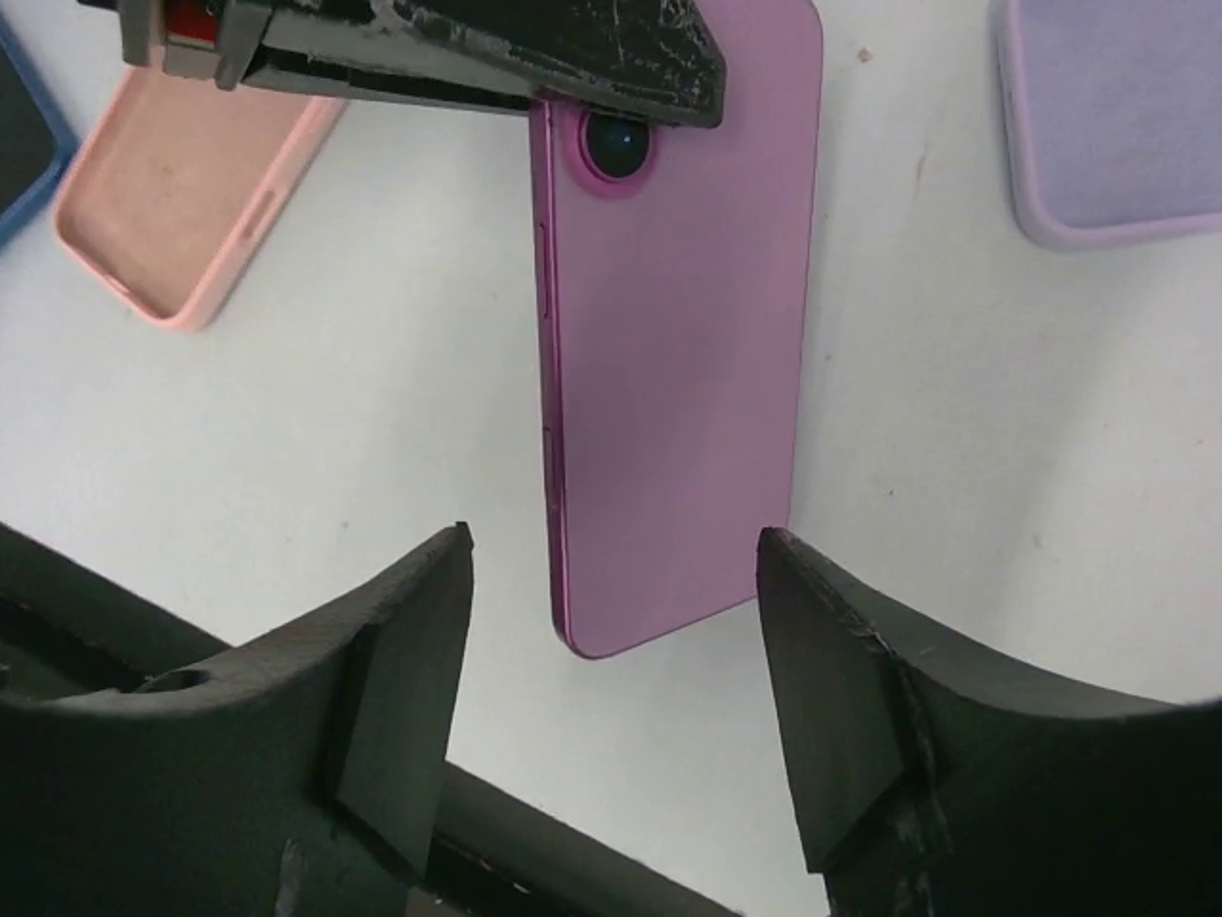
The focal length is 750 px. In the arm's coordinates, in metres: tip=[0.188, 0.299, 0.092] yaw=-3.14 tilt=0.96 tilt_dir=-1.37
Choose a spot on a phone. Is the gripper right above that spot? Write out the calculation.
Phone: pixel (678, 325)
Spot straight below the gripper: (638, 542)
Error right in the picture ≈ 0.011 m
Error up in the picture ≈ 0.047 m
Picture right, in the arm's axes = (cos(yaw), sin(yaw)) = (cos(-3.14), sin(-3.14)) = (-1.000, -0.002)
Picture up, in the arm's axes = (-sin(yaw), cos(yaw)) = (0.002, -1.000)
Move = error right × picture right + error up × picture up = 0.011 × (-1.000, -0.002) + 0.047 × (0.002, -1.000) = (-0.011, -0.047) m
New position = tip + move = (0.188, 0.299) + (-0.011, -0.047) = (0.177, 0.252) m
Length of the move = √((-0.011)² + (-0.047)²) = 0.048 m
Lined up (within 0.02 m)? 0.048 ≥ 0.02, so no
